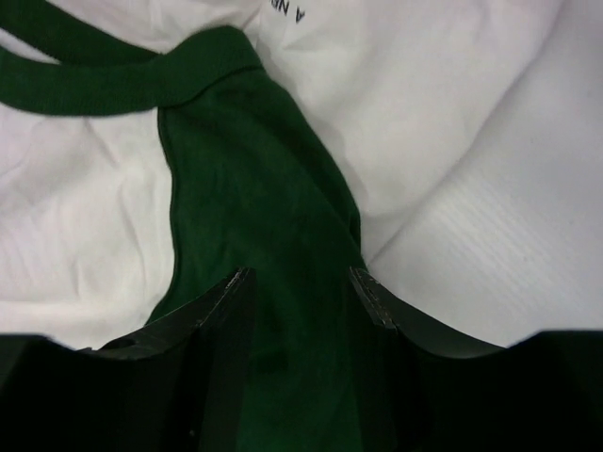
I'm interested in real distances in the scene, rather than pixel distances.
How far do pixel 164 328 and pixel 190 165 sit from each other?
12.7 centimetres

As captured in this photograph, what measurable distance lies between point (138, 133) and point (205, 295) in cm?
13.5

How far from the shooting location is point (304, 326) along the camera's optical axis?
0.19 m

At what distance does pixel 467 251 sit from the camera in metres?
0.18

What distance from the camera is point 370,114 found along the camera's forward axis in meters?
0.18

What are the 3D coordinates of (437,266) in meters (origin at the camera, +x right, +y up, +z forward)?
(0.072, -0.021, 0.190)

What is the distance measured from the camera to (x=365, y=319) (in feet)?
0.35

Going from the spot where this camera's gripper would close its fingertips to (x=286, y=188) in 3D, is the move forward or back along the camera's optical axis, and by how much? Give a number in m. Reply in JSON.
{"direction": "forward", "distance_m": 0.039}

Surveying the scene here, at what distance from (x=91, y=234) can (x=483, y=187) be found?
0.731 ft

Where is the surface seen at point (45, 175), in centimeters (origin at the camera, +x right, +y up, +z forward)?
(-15.4, 3.0, 22.3)

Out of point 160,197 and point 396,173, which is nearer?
point 396,173

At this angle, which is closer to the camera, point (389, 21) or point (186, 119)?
point (389, 21)

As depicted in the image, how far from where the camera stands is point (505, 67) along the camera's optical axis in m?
0.16

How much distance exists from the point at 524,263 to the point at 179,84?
0.642 feet

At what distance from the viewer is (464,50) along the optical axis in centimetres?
16.6

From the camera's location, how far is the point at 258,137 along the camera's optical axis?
188 mm

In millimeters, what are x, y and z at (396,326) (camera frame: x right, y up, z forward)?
(22, -23, 84)

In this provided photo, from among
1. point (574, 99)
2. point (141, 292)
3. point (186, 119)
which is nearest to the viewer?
point (574, 99)

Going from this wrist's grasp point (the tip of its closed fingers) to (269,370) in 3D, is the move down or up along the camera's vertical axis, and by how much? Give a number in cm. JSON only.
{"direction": "down", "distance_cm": 5.7}

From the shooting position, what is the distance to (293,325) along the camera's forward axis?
0.635 ft

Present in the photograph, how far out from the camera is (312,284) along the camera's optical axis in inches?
7.59

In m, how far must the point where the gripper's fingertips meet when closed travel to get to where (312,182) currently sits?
0.06

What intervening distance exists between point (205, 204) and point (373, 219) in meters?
0.09

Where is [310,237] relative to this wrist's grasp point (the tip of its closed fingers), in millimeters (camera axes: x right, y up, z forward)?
(6, 14, 41)

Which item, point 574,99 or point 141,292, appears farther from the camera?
point 141,292

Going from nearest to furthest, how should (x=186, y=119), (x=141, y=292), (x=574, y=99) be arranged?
(x=574, y=99) → (x=186, y=119) → (x=141, y=292)

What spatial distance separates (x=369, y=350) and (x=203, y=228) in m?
0.12
